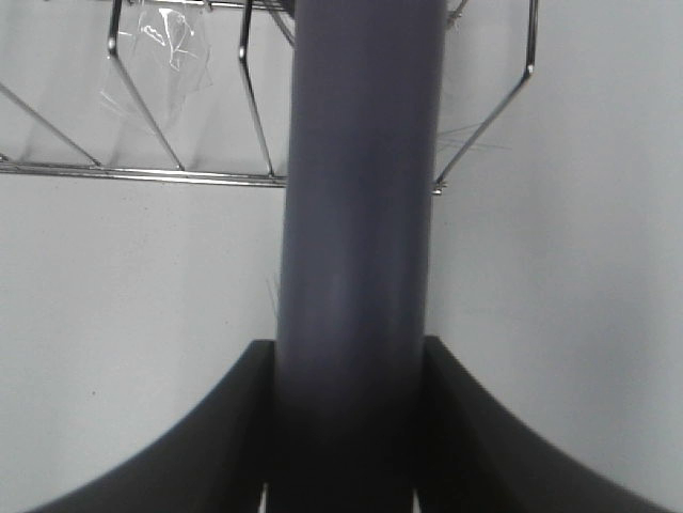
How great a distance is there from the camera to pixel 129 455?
231mm

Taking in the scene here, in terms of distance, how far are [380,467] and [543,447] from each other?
0.031 m

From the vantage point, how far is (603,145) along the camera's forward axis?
260 mm

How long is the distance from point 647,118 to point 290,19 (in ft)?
0.590

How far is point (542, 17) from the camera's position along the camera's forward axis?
0.266 meters

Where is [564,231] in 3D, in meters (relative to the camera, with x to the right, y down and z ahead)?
(0.105, -0.003, 0.254)

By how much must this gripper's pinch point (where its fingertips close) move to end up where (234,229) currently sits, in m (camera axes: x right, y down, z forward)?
(-0.050, -0.035, 0.125)

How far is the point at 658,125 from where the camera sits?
0.263m

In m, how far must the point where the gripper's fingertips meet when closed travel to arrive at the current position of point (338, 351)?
0.028

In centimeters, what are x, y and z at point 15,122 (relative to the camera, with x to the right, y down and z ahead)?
(-14.9, -5.3, 24.6)

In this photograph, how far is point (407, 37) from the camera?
0.096 meters

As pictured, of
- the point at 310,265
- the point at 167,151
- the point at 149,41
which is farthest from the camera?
the point at 149,41

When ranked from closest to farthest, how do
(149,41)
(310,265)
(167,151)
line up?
1. (310,265)
2. (167,151)
3. (149,41)

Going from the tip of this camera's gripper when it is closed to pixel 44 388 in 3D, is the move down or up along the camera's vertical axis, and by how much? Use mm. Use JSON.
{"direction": "down", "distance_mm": 33}

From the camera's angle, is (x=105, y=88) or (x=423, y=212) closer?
(x=423, y=212)

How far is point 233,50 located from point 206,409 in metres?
0.208

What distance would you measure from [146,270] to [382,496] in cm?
17.6

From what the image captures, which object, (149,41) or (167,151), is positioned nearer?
(167,151)

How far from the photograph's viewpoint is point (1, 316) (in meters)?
0.235

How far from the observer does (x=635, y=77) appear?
0.265 meters

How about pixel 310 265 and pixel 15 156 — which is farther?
pixel 15 156

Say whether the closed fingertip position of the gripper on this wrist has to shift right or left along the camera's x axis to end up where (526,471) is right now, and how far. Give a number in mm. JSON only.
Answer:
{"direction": "right", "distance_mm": 24}

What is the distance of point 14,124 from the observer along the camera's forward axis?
0.805ft

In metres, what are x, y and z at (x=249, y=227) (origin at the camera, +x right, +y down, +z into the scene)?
(-0.043, -0.005, 0.246)

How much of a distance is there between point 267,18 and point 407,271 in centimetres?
20.3

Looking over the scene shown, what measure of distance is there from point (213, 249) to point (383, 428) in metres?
0.164

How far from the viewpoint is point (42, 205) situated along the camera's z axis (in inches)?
9.52
